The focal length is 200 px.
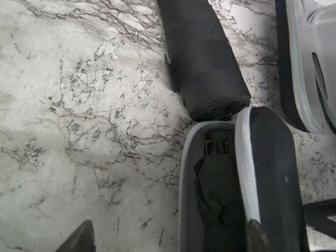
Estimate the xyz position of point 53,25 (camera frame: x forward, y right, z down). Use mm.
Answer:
(189, -109, -91)

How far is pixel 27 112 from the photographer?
16.4 centimetres

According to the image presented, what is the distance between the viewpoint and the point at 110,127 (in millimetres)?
177

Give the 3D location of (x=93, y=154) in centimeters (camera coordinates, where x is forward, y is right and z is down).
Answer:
(16.8, -6.1, 2.2)

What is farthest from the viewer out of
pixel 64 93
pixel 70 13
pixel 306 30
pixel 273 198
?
pixel 306 30

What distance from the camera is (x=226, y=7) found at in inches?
9.80

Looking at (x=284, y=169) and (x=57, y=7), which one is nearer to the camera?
(x=284, y=169)

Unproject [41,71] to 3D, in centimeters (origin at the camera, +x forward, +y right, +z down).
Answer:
(17.5, -11.1, -4.5)

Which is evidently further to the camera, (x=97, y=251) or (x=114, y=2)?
(x=114, y=2)

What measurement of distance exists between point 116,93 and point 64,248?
128 mm

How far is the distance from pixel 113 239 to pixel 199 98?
0.121 meters

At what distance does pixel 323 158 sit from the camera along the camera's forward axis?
219 millimetres

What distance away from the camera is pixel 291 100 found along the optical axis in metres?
0.199

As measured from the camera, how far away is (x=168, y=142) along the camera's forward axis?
18.5cm

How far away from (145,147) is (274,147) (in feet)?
0.329

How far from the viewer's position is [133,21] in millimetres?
212

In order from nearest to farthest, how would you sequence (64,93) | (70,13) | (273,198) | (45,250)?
(273,198), (45,250), (64,93), (70,13)

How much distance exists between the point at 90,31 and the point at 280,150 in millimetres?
191

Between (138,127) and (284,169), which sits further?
(138,127)

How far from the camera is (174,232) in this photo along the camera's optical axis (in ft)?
0.547

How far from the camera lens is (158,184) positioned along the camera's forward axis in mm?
174

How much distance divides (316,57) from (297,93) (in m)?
0.089

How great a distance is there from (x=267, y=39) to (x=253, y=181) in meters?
0.207
